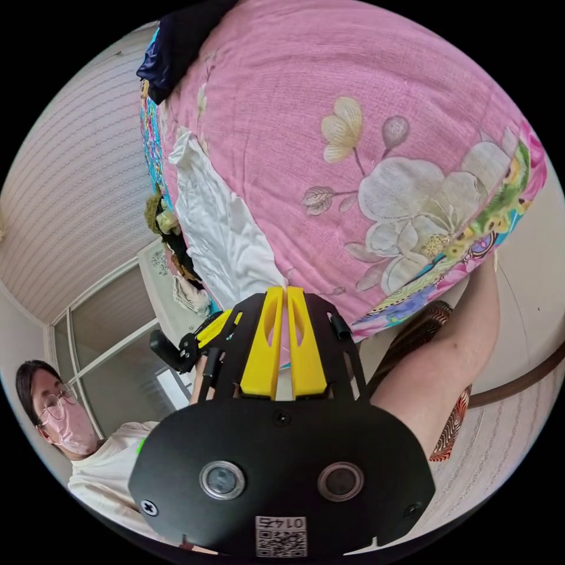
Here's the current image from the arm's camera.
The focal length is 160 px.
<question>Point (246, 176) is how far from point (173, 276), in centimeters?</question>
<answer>140.7 cm</answer>
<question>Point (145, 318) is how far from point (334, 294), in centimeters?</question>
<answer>214.7 cm</answer>
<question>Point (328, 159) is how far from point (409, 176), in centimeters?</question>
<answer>5.6 cm</answer>
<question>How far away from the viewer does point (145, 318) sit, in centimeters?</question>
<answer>149.7 cm</answer>
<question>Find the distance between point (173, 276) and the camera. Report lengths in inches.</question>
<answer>49.3 in</answer>
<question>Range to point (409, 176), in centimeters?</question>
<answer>6.8 cm</answer>
